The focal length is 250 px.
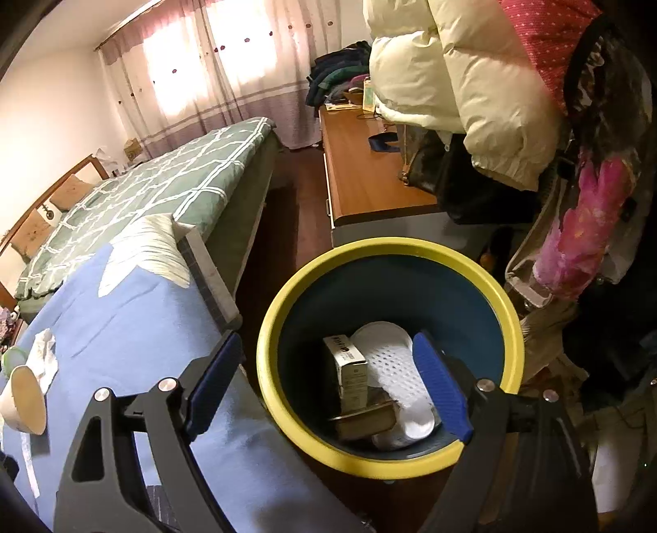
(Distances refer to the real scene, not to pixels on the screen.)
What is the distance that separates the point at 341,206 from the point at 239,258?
0.577 m

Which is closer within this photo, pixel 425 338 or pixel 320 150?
pixel 425 338

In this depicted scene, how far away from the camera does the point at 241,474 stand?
9.4cm

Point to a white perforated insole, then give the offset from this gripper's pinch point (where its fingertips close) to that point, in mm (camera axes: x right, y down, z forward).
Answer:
(394, 369), offset (77, 78, 133)

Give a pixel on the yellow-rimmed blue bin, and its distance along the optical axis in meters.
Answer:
[315,317], 0.272 meters

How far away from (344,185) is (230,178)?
1.773ft

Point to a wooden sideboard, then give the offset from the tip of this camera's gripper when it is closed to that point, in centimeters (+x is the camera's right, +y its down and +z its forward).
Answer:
(361, 172), offset (10.0, -30.6, 53.9)

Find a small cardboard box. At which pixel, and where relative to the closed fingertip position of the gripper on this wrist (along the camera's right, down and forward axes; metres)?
[349, 369], offset (0.023, 0.067, 0.113)

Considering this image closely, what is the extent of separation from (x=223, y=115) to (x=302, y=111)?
0.887m

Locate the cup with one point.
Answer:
(23, 402)

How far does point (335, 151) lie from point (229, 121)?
2217 mm

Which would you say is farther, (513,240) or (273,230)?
(273,230)

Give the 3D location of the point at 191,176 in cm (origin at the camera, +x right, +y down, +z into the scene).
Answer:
(-62.1, -42.6, 98.9)

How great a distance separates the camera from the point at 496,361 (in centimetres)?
17.7

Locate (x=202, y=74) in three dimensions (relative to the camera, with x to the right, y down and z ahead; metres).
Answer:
(-1.337, -2.106, 1.877)

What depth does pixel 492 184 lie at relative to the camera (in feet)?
0.934

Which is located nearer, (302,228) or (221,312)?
(221,312)

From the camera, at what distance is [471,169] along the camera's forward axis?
0.913ft

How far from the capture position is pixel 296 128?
7.872 feet

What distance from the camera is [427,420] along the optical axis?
0.207m

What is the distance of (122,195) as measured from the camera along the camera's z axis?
1.260 m

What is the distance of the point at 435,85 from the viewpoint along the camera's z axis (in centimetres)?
18.6
